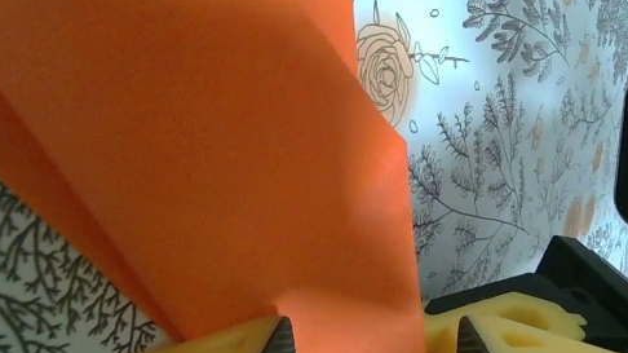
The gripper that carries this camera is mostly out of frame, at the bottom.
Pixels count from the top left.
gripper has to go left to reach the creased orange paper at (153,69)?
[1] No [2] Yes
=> 2
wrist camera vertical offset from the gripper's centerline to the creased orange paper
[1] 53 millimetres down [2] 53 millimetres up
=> 2
